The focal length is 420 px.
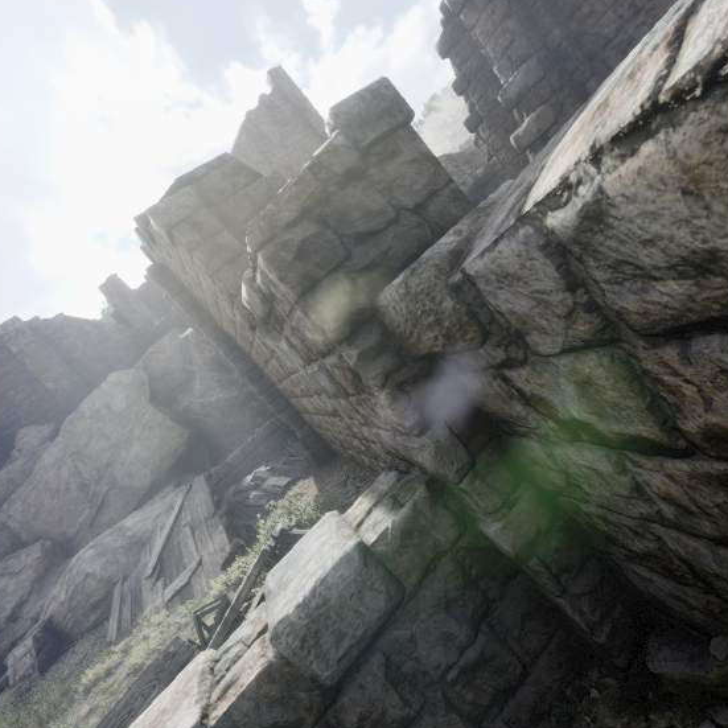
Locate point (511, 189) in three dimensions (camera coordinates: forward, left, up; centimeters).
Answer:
(165, -60, 71)

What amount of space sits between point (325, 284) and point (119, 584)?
13.7 meters

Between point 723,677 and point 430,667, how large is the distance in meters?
1.49

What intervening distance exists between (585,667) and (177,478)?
19390 mm

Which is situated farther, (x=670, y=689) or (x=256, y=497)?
(x=256, y=497)

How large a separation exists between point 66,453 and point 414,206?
23448mm

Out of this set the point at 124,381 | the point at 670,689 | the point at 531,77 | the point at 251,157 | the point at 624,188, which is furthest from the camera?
the point at 251,157

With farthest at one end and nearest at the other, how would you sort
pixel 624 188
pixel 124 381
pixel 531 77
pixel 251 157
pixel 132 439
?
pixel 251 157 → pixel 124 381 → pixel 132 439 → pixel 531 77 → pixel 624 188

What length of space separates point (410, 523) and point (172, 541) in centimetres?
1095

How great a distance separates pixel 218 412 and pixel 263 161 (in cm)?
2069

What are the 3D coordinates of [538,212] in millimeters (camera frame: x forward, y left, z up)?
(1105, -474, 414)

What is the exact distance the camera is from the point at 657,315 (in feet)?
3.46

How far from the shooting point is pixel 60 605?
1365cm

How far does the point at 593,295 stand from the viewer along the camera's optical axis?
3.83 ft

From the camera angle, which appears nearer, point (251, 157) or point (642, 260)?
point (642, 260)

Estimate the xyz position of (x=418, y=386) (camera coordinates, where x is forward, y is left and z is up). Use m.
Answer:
(2.39, -0.31, -0.12)

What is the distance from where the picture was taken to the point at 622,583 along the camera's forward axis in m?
2.59

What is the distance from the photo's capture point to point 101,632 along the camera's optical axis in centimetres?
1198

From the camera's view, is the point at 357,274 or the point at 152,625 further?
the point at 152,625

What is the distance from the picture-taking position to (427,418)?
2387 millimetres

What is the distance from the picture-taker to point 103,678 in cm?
861

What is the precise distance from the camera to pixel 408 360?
239 cm

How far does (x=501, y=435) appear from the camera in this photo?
2.39 metres
